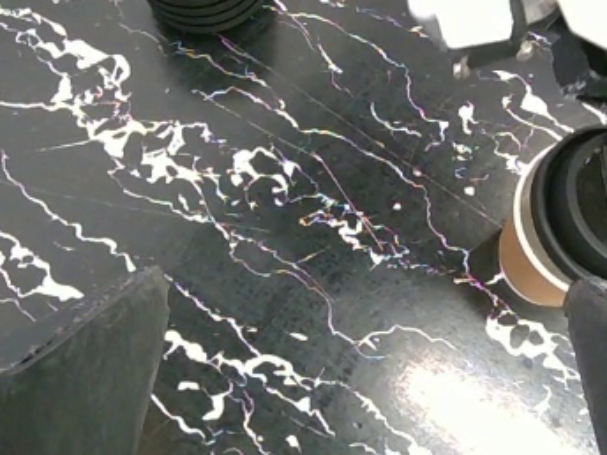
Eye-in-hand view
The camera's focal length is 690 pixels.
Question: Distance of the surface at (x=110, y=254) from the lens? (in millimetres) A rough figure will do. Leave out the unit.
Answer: 436

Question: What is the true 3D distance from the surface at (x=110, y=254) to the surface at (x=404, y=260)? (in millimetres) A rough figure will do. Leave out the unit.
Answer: 181

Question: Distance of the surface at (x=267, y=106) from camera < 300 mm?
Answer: No

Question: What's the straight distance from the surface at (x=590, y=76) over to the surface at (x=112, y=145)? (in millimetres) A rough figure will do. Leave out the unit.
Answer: 325

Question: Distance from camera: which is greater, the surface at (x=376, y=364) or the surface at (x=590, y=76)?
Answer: surface at (x=376, y=364)

